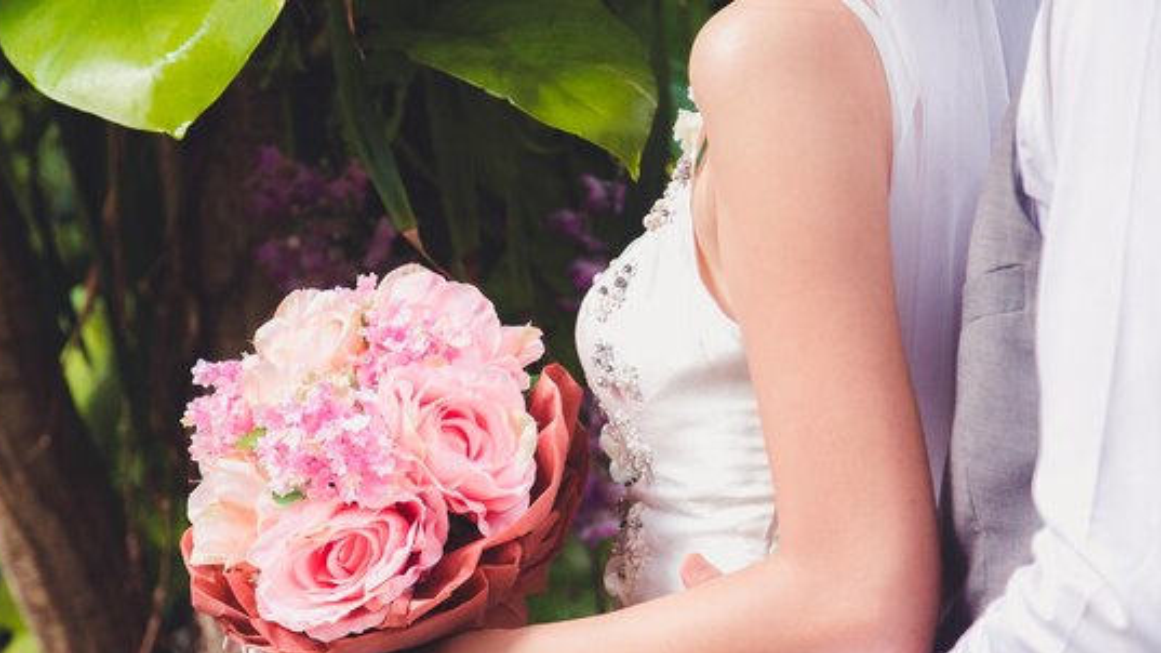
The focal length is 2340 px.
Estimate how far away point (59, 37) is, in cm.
153.3
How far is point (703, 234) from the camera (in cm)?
143.2
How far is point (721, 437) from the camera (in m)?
1.467
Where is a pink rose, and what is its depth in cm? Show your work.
Position in the image: (344, 563)
Edges: (256, 591), (446, 532)
Size in pixels = sqrt((446 - 256)**2 + (591 - 532)**2) = 199 px
Actual size ~ 11.8 cm
Depth = focal length * actual size / size in pixels = 2340 * 11.8 / 199 = 138.8 cm
